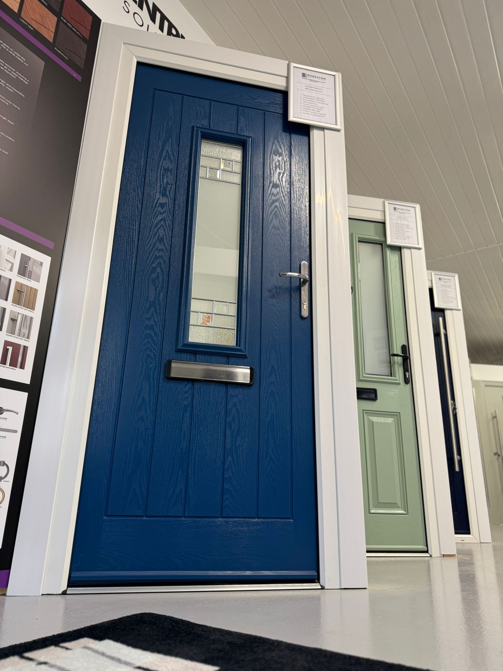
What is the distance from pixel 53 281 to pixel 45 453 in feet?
1.96

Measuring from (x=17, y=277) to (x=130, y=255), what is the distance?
41 centimetres

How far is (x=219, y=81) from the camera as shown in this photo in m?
2.11

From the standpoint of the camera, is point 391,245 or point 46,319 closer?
point 46,319

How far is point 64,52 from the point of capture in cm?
185

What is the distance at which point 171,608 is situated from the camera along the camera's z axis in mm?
1261

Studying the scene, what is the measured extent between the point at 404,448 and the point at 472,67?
279 centimetres

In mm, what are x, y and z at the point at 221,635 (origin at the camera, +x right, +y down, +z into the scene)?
(-62, 630, 996)

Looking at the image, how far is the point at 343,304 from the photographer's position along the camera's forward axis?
193 cm

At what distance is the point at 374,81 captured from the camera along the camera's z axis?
11.8ft

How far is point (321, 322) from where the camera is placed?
189 centimetres

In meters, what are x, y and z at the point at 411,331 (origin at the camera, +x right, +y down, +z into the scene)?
(1.02, -0.03, 3.02)

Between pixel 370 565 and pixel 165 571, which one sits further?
pixel 370 565

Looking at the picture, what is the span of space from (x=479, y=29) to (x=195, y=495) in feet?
11.5

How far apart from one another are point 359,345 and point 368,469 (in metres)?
0.75

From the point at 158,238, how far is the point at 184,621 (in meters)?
1.31

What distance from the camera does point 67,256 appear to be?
1.72 meters

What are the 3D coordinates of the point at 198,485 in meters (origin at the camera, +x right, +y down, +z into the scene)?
(-0.18, 0.53, 1.66)

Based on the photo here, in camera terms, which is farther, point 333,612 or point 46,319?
point 46,319

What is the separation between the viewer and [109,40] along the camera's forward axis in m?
1.99

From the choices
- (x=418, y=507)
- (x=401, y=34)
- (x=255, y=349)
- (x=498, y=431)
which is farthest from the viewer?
(x=498, y=431)

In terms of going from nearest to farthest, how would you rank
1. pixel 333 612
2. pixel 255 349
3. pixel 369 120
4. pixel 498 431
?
pixel 333 612 → pixel 255 349 → pixel 369 120 → pixel 498 431

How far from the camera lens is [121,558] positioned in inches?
60.0
